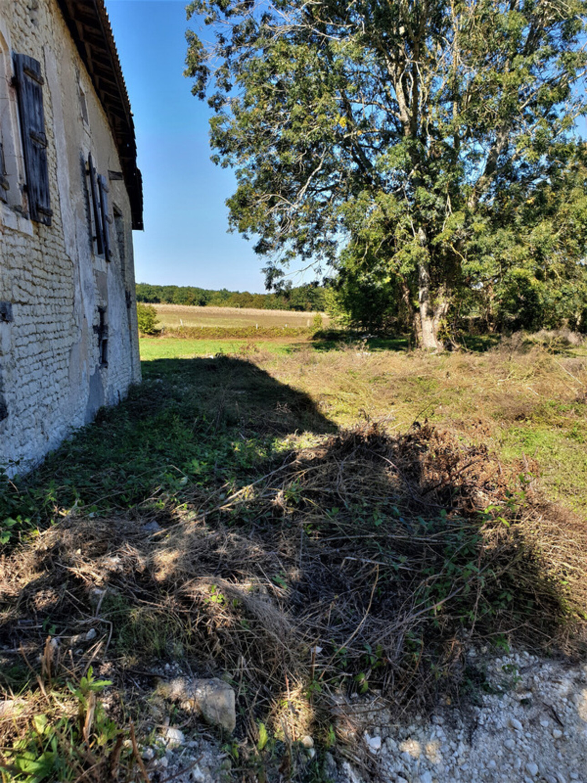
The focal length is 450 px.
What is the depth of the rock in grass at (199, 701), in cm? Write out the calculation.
Edge pixels: (159, 680), (235, 726)
Real span ≈ 44.5 cm
Apparent span = sqrt((235 - 159)^2 + (726 - 680)^2) = 89 px
Depth = focal length * real span / apparent span = 450 * 44.5 / 89 = 225.0 cm
